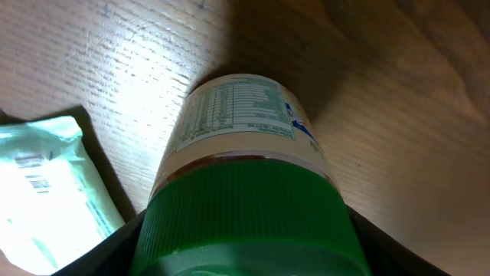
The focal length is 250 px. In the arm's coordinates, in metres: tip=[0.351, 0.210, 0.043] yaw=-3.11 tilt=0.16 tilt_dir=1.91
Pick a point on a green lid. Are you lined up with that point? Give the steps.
Green lid: pixel (247, 218)
Where the gripper would land: (238, 144)
Offset right in the picture ≈ 0.001 m
Offset up in the picture ≈ 0.036 m (measured parallel to the ground, though from here the point appears below the landing spot)
Picture right, in the arm's axes = (cos(yaw), sin(yaw)) = (cos(-3.11), sin(-3.11)) = (-1.000, -0.032)
Picture up, in the arm's axes = (-sin(yaw), cos(yaw)) = (0.032, -1.000)
Move = offset right × picture right + offset up × picture up = 0.001 × (-1.000, -0.032) + 0.036 × (0.032, -1.000) = (0.000, -0.036) m
Goal = tip + move = (0.351, 0.210) + (0.000, -0.036) = (0.351, 0.174) m
Length of the move = √(0.000² + (-0.036)²) = 0.036 m
Lined up (within 0.02 m)? 0.036 ≥ 0.02, so no
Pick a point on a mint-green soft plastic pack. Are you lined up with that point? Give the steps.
Mint-green soft plastic pack: pixel (60, 215)
Where the gripper would land: (238, 144)
Offset right in the picture ≈ -0.105 m
Offset up in the picture ≈ -0.037 m
Picture right, in the arm's axes = (cos(yaw), sin(yaw)) = (cos(-3.11), sin(-3.11)) = (-1.000, -0.032)
Picture up, in the arm's axes = (-sin(yaw), cos(yaw)) = (0.032, -1.000)
Move = offset right × picture right + offset up × picture up = -0.105 × (-1.000, -0.032) + (-0.037) × (0.032, -1.000) = (0.104, 0.040) m
Goal = tip + move = (0.351, 0.210) + (0.104, 0.040) = (0.455, 0.250) m
Length of the move = √(0.104² + 0.040²) = 0.111 m
Lined up (within 0.02 m)? 0.111 ≥ 0.02, so no
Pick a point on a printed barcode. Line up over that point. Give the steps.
Printed barcode: pixel (29, 164)
Where the gripper would land: (238, 144)
Offset right in the picture ≈ -0.106 m
Offset up in the picture ≈ 0.001 m
Picture right, in the arm's axes = (cos(yaw), sin(yaw)) = (cos(-3.11), sin(-3.11)) = (-1.000, -0.032)
Picture up, in the arm's axes = (-sin(yaw), cos(yaw)) = (0.032, -1.000)
Move = offset right × picture right + offset up × picture up = -0.106 × (-1.000, -0.032) + 0.001 × (0.032, -1.000) = (0.106, 0.002) m
Goal = tip + move = (0.351, 0.210) + (0.106, 0.002) = (0.457, 0.212) m
Length of the move = √(0.106² + 0.002²) = 0.106 m
Lined up to begin with (within 0.02 m)? 0.106 ≥ 0.02, so no
